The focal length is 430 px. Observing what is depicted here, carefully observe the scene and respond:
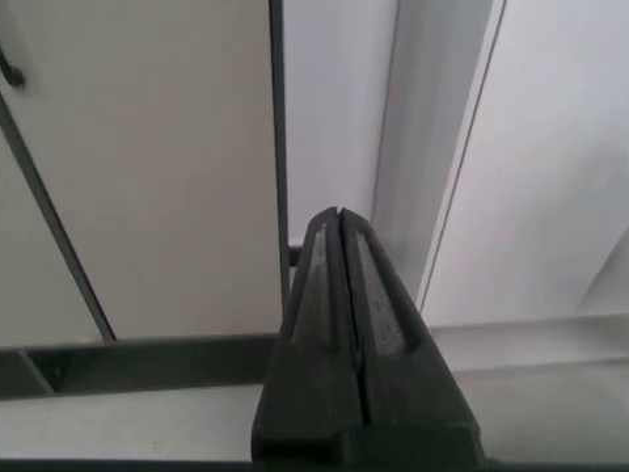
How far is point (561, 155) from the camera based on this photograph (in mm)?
491

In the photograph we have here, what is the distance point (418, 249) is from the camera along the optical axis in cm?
61.0

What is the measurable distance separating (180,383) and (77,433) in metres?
0.17

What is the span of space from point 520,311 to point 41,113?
0.68m

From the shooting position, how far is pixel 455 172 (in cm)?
49.3

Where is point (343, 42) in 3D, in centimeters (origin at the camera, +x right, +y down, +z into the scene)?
(4.4, -29.5, 65.5)

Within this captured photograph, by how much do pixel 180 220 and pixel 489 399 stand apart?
59.4 centimetres

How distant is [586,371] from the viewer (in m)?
0.78

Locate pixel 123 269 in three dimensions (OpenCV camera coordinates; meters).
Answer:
(-0.239, 0.042, 0.528)

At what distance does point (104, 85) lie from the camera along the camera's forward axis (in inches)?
15.37

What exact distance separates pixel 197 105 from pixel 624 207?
0.54 metres

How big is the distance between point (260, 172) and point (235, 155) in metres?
0.03

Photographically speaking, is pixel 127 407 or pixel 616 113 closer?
pixel 616 113

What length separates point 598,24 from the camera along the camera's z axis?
1.319 ft

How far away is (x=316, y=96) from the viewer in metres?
0.70

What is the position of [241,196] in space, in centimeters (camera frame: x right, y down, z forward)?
(-8.2, -4.5, 48.1)

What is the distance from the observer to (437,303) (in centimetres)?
63.3

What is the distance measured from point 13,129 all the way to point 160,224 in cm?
16.9

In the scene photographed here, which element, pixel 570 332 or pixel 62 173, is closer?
pixel 62 173

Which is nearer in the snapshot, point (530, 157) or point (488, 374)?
point (530, 157)

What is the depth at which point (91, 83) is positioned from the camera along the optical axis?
1.271 feet
